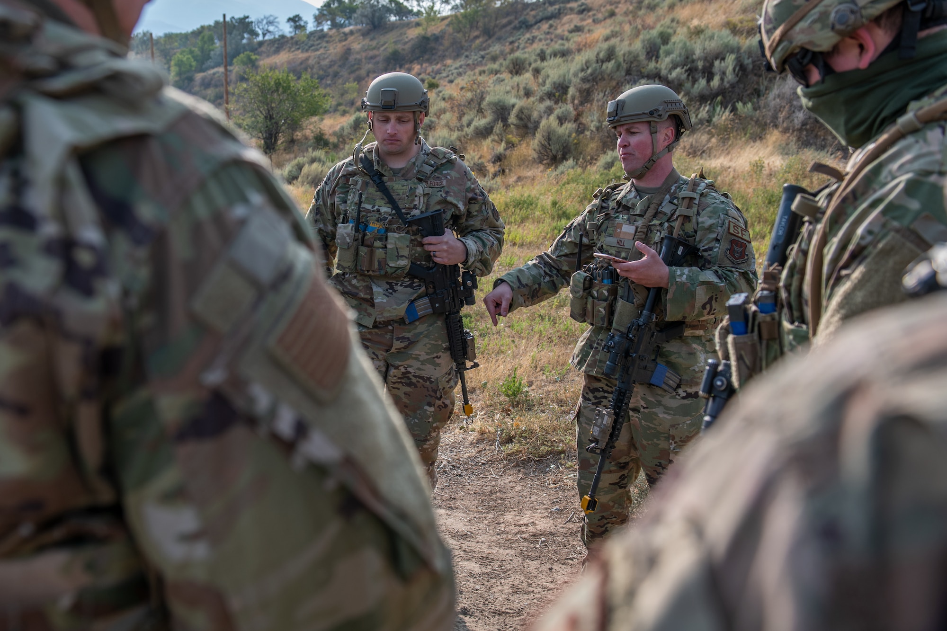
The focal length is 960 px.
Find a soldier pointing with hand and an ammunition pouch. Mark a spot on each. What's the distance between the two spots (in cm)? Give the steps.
Soldier pointing with hand: pixel (628, 290), depth ≈ 264.4 cm
Ammunition pouch: pixel (751, 345), depth ≈ 188.3 cm
Offset across the image ≈ 17.5 cm
Depth offset = 264.4 - 188.3 = 76.1 cm
Straight-line distance = sqrt(offset across the image^2 + depth offset^2) = sqrt(17.5^2 + 76.1^2) = 78.1 cm
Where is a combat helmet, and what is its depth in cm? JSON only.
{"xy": [650, 113], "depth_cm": 263.9}
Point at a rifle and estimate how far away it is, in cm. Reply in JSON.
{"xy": [632, 368], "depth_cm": 257.3}
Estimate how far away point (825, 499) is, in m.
1.02
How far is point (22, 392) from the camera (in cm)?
119.2
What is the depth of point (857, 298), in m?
1.58
